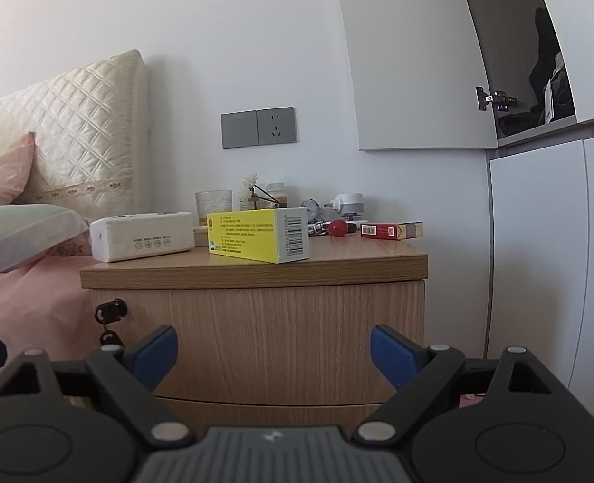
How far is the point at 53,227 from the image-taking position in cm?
48.2

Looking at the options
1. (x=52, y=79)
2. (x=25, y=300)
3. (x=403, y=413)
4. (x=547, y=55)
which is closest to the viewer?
(x=403, y=413)

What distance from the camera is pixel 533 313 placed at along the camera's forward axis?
1.925 ft

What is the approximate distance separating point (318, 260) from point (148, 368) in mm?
259

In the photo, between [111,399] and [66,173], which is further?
[66,173]

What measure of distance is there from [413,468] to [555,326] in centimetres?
65.6

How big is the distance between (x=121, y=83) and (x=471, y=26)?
872mm

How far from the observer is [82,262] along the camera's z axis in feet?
1.876

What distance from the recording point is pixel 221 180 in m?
0.805

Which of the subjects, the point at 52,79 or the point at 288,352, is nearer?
the point at 288,352

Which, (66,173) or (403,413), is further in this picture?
(66,173)

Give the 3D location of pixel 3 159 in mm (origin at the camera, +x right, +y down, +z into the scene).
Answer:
(-699, -201, 612)

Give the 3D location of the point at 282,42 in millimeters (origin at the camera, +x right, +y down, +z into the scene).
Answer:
(-29, -484, 763)

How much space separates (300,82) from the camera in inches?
30.42

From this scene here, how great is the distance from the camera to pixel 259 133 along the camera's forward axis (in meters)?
0.788

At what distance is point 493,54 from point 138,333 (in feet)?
3.137

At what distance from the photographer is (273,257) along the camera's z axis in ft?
1.112

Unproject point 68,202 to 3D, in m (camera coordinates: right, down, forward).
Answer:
(-0.513, -0.090, 0.675)

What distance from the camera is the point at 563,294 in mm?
488

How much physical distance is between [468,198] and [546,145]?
261mm

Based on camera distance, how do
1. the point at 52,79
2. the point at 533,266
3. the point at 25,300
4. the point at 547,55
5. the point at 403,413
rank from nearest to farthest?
the point at 403,413
the point at 25,300
the point at 533,266
the point at 547,55
the point at 52,79

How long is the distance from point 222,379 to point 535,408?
369 millimetres

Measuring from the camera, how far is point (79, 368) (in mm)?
76
